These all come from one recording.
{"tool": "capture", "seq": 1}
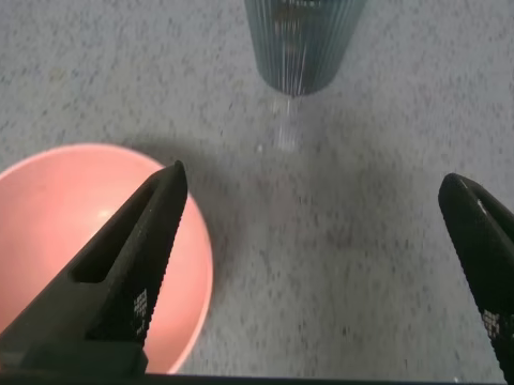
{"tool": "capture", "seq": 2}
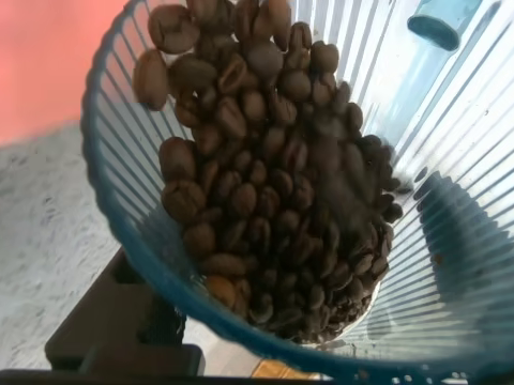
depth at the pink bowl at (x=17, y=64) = 10.3 centimeters
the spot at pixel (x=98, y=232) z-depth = 23.6 centimeters
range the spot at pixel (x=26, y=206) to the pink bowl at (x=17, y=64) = 10.6 centimeters
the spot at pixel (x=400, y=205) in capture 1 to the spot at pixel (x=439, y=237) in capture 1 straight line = 3.7 centimeters
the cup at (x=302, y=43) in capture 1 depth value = 22.2 centimeters
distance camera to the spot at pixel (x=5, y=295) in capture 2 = 20.2 centimeters
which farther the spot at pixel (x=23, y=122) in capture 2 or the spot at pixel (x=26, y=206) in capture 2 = the spot at pixel (x=26, y=206) in capture 2
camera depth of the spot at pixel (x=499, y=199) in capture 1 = 25.6 centimeters
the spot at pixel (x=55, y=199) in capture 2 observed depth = 19.7 centimeters
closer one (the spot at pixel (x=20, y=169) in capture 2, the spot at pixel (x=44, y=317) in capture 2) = the spot at pixel (x=20, y=169) in capture 2
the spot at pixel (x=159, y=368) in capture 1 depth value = 18.6 centimeters
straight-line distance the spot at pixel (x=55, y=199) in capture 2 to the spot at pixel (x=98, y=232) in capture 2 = 4.6 centimeters
